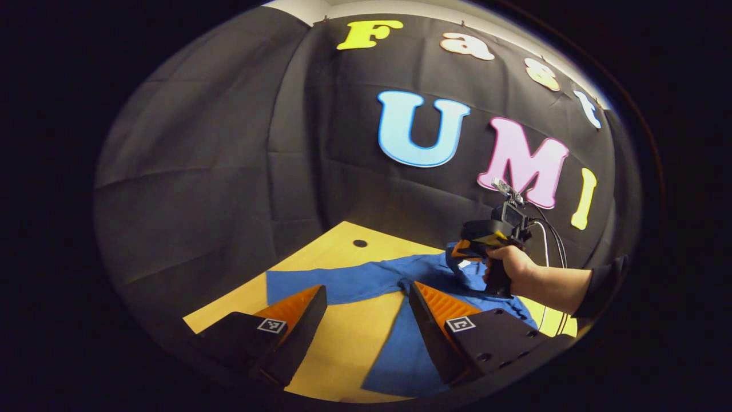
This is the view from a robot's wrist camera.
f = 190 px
Q1. whats closer to the camera the point at <269, 120> or the point at <309, 204>
[a] the point at <309, 204>
[b] the point at <269, 120>
A1. [b] the point at <269, 120>

Q2. whats closer to the camera the point at <301, 228> or the point at <211, 173>
[a] the point at <211, 173>
[b] the point at <301, 228>
A2. [a] the point at <211, 173>

Q3. whats closer to the camera the point at <395, 191> or the point at <332, 212>
[a] the point at <395, 191>
[b] the point at <332, 212>
A3. [a] the point at <395, 191>

Q4. From the camera, how far is the point at <319, 93>?
[a] 294 mm
[b] 1301 mm
[c] 618 mm
A4. [c] 618 mm

Q5. Roughly how far is the point at <269, 120> from the point at <309, 204> in the actual scene?
[a] 475 mm
[b] 866 mm
A5. [a] 475 mm

Q6. Based on this photo, what's the distance between the point at <395, 191> and the point at <211, 173>?
[a] 691 mm
[b] 428 mm
[c] 1117 mm
A6. [a] 691 mm

